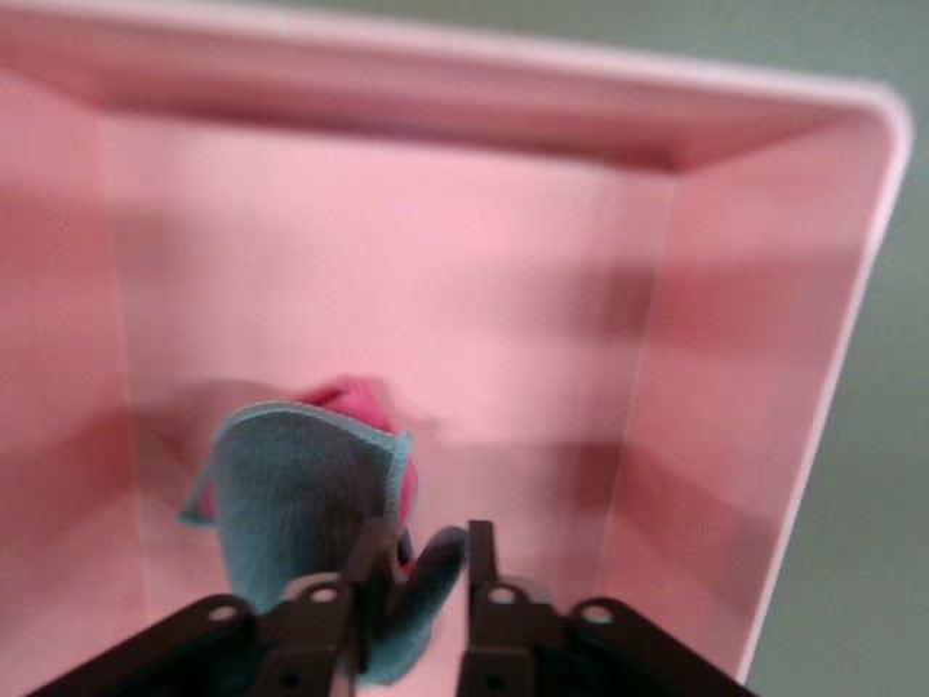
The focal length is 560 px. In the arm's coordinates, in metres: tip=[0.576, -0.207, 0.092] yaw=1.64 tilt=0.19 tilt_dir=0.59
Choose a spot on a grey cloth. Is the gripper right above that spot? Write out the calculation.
Grey cloth: at (298, 495)
Going straight down, the gripper lands at: (431, 555)
Gap right in the picture ≈ -0.041 m
Gap up in the picture ≈ 0.010 m
Picture right, in the arm's axes = (cos(yaw), sin(yaw)) = (cos(1.64), sin(1.64)) = (-0.069, 0.998)
Picture up, in the arm's axes = (-sin(yaw), cos(yaw)) = (-0.998, -0.069)
Move = gap right · picture right + gap up · picture up = -0.041 · (-0.069, 0.998) + 0.010 · (-0.998, -0.069) = (-0.007, -0.042) m
Goal = tip + move = (0.576, -0.207) + (-0.007, -0.042) = (0.569, -0.249) m
Length of the move = √((-0.007)² + (-0.042)²) = 0.043 m
Lined up (within 0.02 m)? 0.043 ≥ 0.02, so no
